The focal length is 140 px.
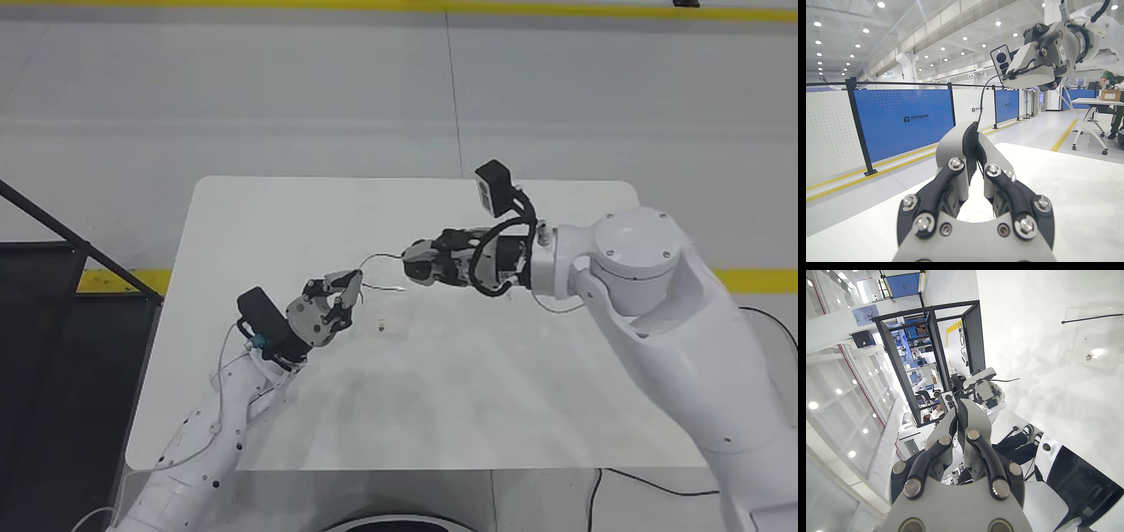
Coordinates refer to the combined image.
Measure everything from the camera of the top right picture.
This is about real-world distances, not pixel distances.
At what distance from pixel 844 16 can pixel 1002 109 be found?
15.579 feet

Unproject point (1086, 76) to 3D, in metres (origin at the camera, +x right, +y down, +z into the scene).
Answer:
(4.041, -1.830, 4.224)

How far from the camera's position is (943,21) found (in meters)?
4.069

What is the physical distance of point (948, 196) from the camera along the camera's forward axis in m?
0.082

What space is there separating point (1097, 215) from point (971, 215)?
0.279 m

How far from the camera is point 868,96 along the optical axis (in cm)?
169.2

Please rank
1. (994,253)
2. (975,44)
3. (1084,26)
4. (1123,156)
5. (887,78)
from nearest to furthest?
(994,253), (1084,26), (1123,156), (975,44), (887,78)

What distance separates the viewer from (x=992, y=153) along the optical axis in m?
0.103

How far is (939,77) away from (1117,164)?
5.856 metres

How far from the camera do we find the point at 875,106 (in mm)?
1748

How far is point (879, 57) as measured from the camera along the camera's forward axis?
534.1 centimetres

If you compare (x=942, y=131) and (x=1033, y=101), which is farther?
(x=1033, y=101)

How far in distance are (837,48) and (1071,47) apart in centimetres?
678.6

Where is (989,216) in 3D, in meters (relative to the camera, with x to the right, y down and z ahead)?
(0.055, 0.197, 0.309)

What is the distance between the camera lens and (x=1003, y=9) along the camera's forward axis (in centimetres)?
383.2

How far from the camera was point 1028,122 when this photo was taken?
12.044 ft

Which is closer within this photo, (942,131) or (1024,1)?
(942,131)
